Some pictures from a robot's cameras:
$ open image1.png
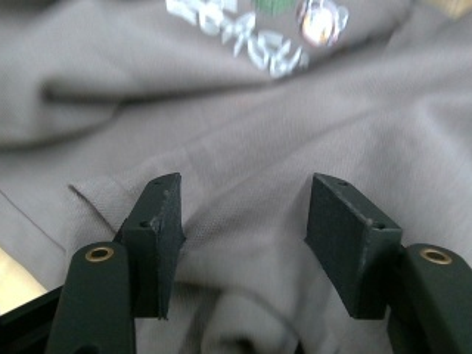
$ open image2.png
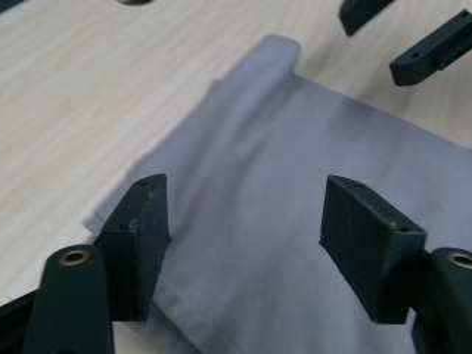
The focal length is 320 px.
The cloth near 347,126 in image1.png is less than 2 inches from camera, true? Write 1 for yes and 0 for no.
0
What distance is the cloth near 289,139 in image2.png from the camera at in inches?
10
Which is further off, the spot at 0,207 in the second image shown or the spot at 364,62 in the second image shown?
spot at 364,62 in the second image shown
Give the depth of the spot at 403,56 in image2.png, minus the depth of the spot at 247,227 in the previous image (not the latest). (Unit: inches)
3
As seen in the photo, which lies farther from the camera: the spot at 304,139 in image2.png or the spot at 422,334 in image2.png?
spot at 304,139 in image2.png
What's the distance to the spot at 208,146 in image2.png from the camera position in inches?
9
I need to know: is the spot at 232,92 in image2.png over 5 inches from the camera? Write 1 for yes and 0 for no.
1
